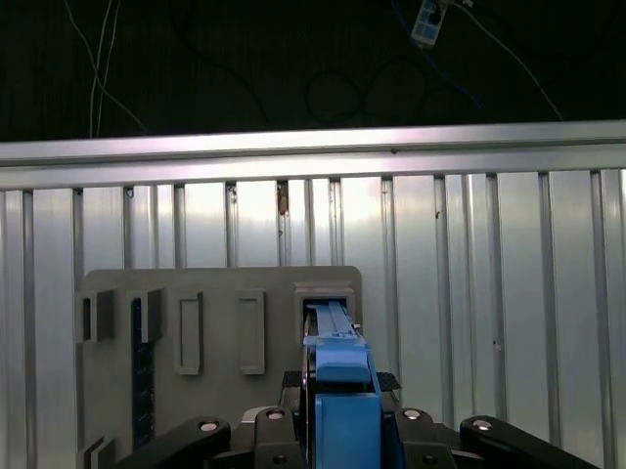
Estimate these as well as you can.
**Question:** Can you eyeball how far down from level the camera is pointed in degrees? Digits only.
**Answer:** 88

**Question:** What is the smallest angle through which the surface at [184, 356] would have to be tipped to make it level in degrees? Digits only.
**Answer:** 7

